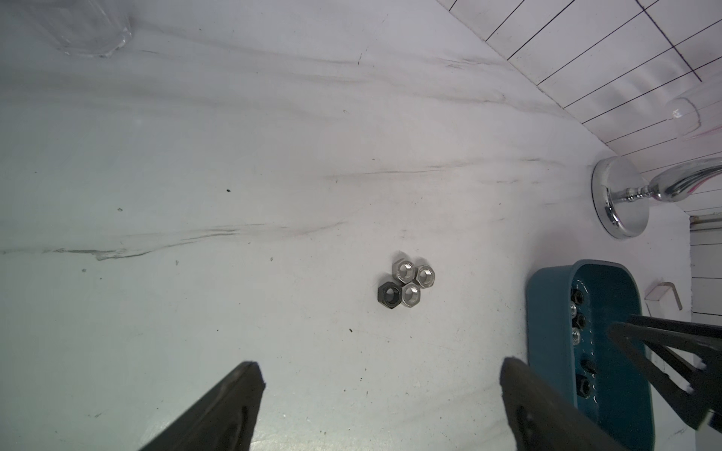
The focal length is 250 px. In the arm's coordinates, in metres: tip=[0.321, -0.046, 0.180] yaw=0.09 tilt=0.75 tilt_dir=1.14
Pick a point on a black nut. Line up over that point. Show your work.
Black nut: at (389, 290)
Going straight down, the gripper lands at: (299, 310)
Gap right in the picture ≈ 0.096 m
Gap up in the picture ≈ 0.015 m
Picture right, in the arm's axes = (cos(yaw), sin(yaw)) = (cos(0.09), sin(0.09)) = (0.996, 0.090)
Picture up, in the arm's axes = (-sin(yaw), cos(yaw)) = (-0.090, 0.996)
Move = gap right * picture right + gap up * picture up = 0.096 * (0.996, 0.090) + 0.015 * (-0.090, 0.996) = (0.094, 0.024) m
Target = tip + move = (0.321, -0.046) + (0.094, 0.024) = (0.415, -0.022) m
Length of the move = sqrt(0.094^2 + 0.024^2) = 0.097 m
Lined up already (within 0.02 m)? 0.097 >= 0.02, so no
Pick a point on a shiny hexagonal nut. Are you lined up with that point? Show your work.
Shiny hexagonal nut: at (402, 270)
Going straight down, the gripper lands at: (299, 310)
Gap right in the picture ≈ 0.112 m
Gap up in the picture ≈ 0.036 m
Picture right, in the arm's axes = (cos(yaw), sin(yaw)) = (cos(0.09), sin(0.09)) = (0.996, 0.090)
Picture up, in the arm's axes = (-sin(yaw), cos(yaw)) = (-0.090, 0.996)
Move = gap right * picture right + gap up * picture up = 0.112 * (0.996, 0.090) + 0.036 * (-0.090, 0.996) = (0.108, 0.046) m
Target = tip + move = (0.321, -0.046) + (0.108, 0.046) = (0.429, 0.000) m
Length of the move = sqrt(0.108^2 + 0.046^2) = 0.117 m
Lined up (within 0.02 m)? 0.117 >= 0.02, so no
